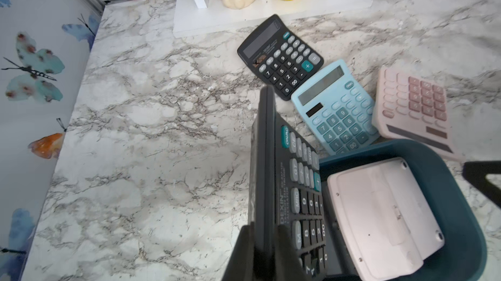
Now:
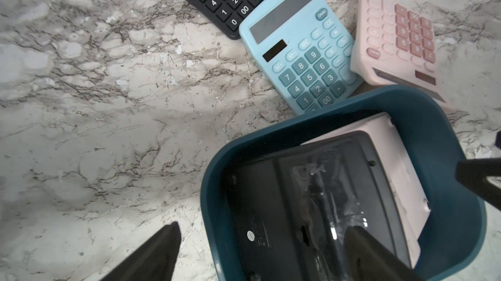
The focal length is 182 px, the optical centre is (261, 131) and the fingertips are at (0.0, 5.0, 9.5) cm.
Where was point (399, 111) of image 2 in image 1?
[410, 157]
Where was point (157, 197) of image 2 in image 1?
[229, 204]
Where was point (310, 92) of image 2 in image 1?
[340, 139]
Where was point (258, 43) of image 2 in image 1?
[303, 105]
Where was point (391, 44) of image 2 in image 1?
[404, 106]
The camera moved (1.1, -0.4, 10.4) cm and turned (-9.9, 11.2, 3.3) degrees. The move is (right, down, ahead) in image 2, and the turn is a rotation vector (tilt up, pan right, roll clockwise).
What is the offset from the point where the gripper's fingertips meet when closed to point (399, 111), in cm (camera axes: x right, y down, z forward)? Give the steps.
Match in image 1: (410, 157)
Lens distortion: small
Without the rotation = (410, 157) rotated by (9.9, -11.2, -3.3) degrees = (358, 117)
Parallax in x = 358 - 399 = -41 px
Pixels from centre = 358 - 261 = 97 px
Depth = (focal length * move right - pixels from centre * move ahead) / parallax = (182 * 1.1 - 97 * 10.4) / (-41) = (200.2 - 1008.8) / (-41) = -808.6 / (-41) = 19.7 cm
Right of the camera = (x - centre x) * depth / focal length = (399 - 261) * 19.7 / 182 = 14.9 cm
Down from the camera = (y - centre y) * depth / focal length = (111 - 131) * 19.7 / 182 = -2.2 cm
Offset = (right, down, depth) - fingertips = (14.9, -2.2, 19.7) - (0.0, 5.0, 9.5) = (14.9, -7.2, 10.2) cm
Would closing now pinch that exact spot? no
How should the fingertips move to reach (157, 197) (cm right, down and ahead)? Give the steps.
Match in image 1: (229, 204)
Lens distortion: small
Without the rotation = (229, 204) rotated by (9.9, -11.2, -3.3) degrees = (197, 175)
Parallax in x = 197 - 157 = 40 px
Pixels from centre = 197 - 261 = -64 px
Depth = (focal length * move right - pixels from centre * move ahead) / parallax = (182 * 1.1 - (-64) * 10.4) / 40 = (200.2 - (-665.6)) / 40 = 865.8 / 40 = 21.6 cm
Right of the camera ≈ -12.4 cm
Down from the camera ≈ 7.4 cm
Offset = (right, down, depth) - fingertips = (-12.4, 7.4, 21.6) - (0.0, 5.0, 9.5) = (-12.4, 2.4, 12.1) cm
Would closing now pinch that exact spot? no
